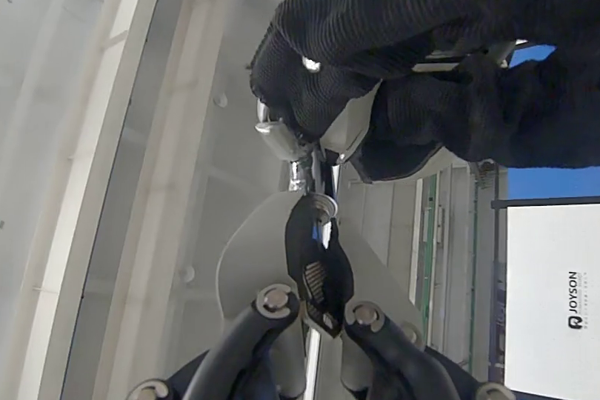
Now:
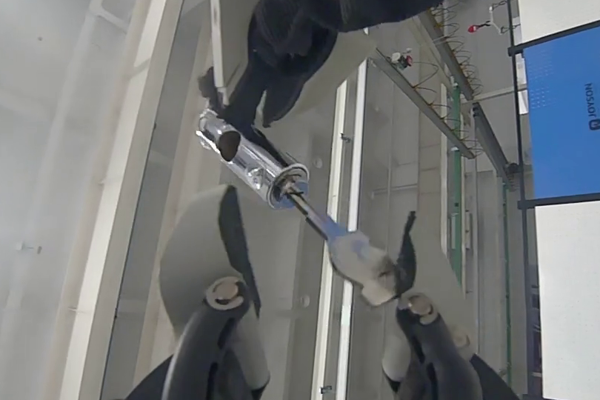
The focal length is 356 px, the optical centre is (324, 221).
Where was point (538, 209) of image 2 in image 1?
[510, 209]
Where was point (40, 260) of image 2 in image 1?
[2, 236]
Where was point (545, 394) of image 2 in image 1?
[505, 384]
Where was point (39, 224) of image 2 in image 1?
[2, 197]
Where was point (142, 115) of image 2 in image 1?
[117, 89]
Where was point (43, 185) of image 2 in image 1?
[8, 157]
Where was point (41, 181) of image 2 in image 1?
[5, 152]
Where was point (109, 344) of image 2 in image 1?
[74, 325]
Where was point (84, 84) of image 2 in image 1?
[55, 51]
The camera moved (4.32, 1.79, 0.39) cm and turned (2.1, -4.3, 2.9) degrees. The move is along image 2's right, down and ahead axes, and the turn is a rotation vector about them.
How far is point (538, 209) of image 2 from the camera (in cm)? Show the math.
Same point in image 1: (510, 209)
Lens distortion: small
Without the rotation = (510, 209) rotated by (-2.1, 4.3, -2.9) degrees = (545, 211)
Disparity in x = 545 - 538 = 7 px, too small to triangulate
Depth by eye ≈ 267.1 cm
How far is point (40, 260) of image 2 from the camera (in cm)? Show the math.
Same point in image 1: (2, 236)
Lens distortion: too large to triangulate
Depth by eye ≈ 334.0 cm
